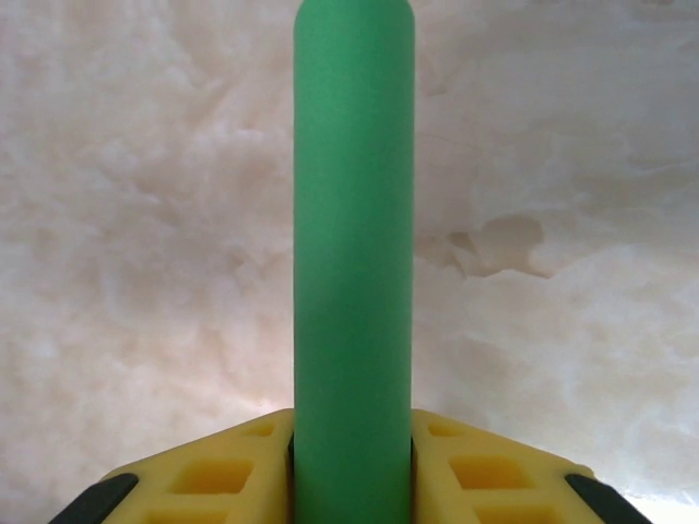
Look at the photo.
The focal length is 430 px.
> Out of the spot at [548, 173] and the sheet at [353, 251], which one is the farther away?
The spot at [548, 173].
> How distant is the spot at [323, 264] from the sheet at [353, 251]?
5 millimeters.
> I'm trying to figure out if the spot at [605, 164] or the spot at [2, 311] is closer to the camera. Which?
The spot at [605, 164].
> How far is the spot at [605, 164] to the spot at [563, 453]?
121 millimeters.
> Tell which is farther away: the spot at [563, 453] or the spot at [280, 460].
The spot at [563, 453].
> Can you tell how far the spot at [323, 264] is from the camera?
70 millimeters.
